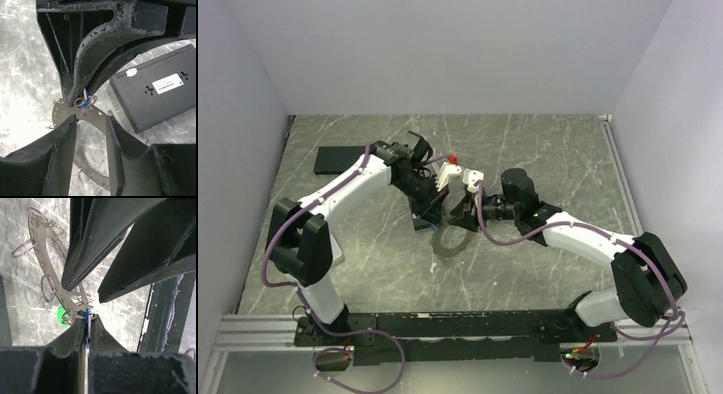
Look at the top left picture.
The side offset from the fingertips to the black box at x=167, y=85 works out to 114 mm right.
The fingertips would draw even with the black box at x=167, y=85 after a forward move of 121 mm.
